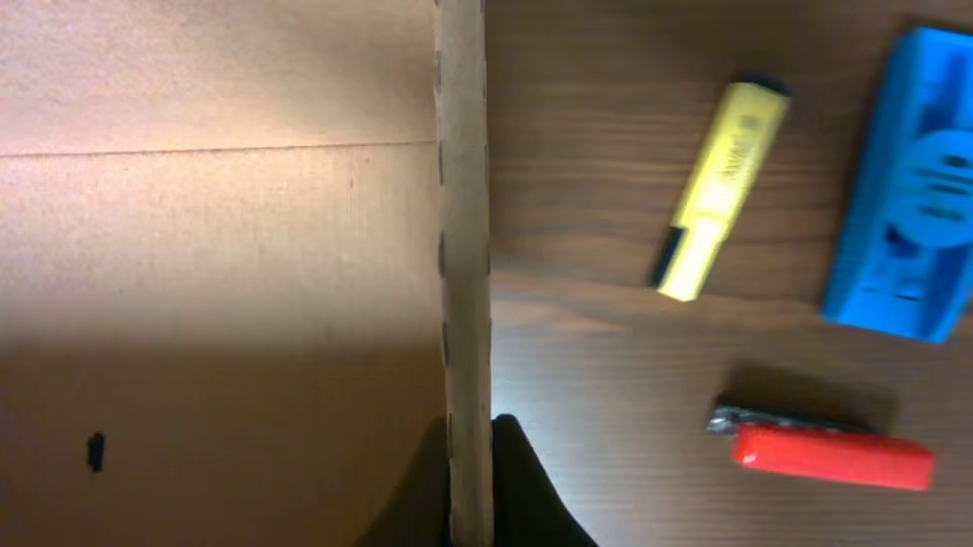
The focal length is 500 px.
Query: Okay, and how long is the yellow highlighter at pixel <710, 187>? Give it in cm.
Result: Looks like 10.9cm.
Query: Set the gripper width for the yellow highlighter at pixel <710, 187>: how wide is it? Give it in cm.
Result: Something like 2.8cm.
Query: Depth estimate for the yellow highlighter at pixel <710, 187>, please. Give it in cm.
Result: Somewhere near 23.9cm.
